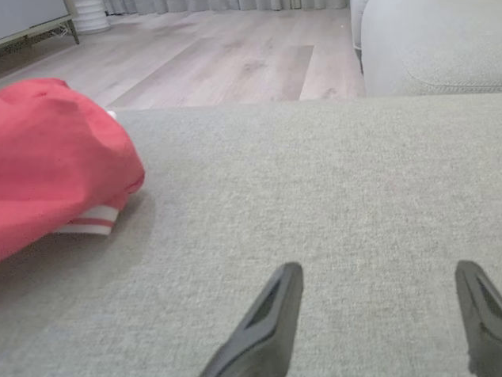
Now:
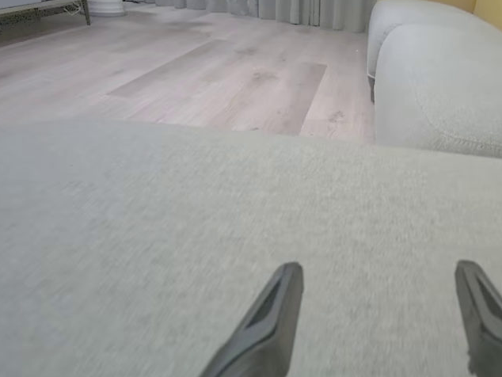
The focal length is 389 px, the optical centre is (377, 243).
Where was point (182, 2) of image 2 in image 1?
[163, 7]
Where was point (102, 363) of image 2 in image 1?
[134, 273]
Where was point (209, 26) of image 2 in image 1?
[193, 26]
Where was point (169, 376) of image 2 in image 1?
[188, 275]
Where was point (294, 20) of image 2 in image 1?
[276, 6]
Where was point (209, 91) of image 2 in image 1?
[203, 88]
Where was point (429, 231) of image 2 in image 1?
[401, 152]
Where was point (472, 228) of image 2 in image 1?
[440, 145]
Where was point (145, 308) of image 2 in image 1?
[162, 234]
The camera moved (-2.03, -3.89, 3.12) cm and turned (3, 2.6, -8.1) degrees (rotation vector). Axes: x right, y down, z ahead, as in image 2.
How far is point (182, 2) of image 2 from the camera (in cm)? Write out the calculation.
In image 1: (163, 7)
Lens distortion: too large to triangulate
Depth ~ 310.8 cm
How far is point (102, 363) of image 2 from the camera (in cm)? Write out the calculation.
In image 1: (134, 273)
Lens distortion: too large to triangulate
Depth ~ 14.5 cm
